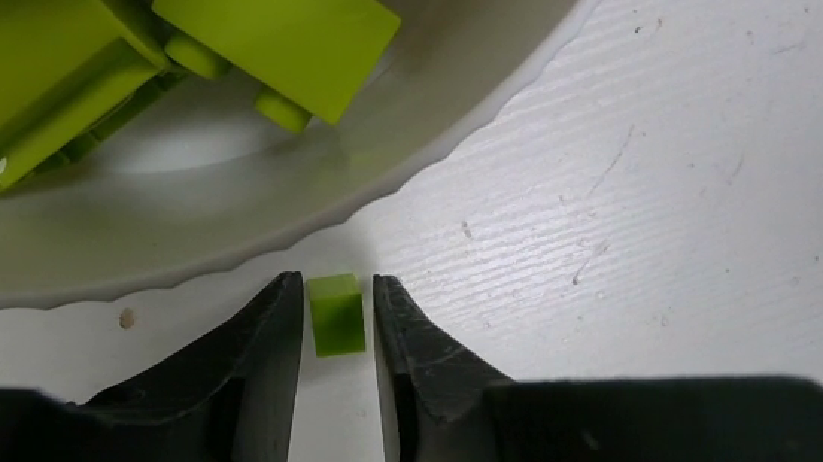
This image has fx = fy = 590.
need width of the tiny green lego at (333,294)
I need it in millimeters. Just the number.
13
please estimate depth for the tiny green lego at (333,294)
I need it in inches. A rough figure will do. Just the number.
6
